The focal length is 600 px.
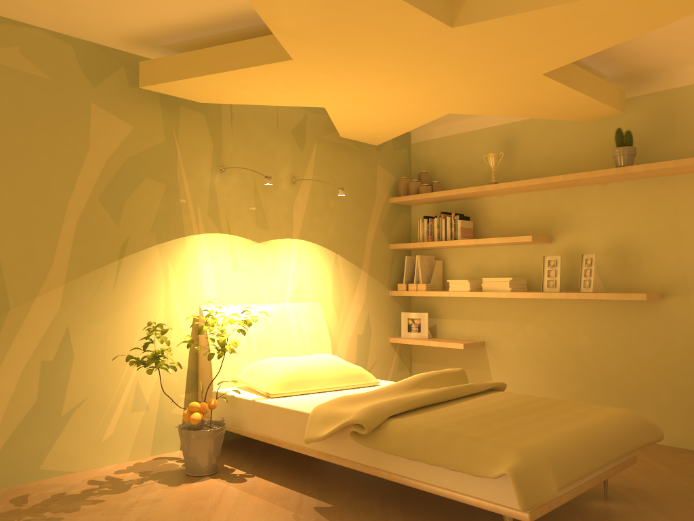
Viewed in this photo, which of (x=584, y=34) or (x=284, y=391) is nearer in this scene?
(x=584, y=34)

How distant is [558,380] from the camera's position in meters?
4.38

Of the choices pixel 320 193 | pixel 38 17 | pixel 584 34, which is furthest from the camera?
pixel 320 193

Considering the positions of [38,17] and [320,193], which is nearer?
[38,17]

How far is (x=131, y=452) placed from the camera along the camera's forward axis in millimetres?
3508

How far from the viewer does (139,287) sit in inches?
141

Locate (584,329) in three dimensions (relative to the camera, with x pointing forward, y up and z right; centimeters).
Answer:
(426, -49, 168)

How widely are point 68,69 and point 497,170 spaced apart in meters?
3.13

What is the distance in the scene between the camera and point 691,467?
11.2 ft

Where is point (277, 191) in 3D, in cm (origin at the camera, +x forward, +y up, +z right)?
(433, 50, -50)

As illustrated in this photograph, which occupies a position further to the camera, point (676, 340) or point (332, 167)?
point (332, 167)

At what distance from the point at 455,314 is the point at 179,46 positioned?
297 cm

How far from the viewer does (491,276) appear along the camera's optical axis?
480cm

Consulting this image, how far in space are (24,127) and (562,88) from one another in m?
2.96

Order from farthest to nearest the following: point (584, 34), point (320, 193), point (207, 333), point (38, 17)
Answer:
point (320, 193)
point (207, 333)
point (38, 17)
point (584, 34)

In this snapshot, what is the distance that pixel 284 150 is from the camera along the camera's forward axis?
4384mm

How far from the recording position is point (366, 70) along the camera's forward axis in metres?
3.17

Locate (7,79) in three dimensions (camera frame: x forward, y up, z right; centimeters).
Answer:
(310, 93, -175)

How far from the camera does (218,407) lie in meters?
3.60

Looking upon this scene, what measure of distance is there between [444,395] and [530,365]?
5.75 feet

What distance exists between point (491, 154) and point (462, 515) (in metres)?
2.82

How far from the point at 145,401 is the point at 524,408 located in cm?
217

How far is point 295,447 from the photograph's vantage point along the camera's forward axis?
309cm
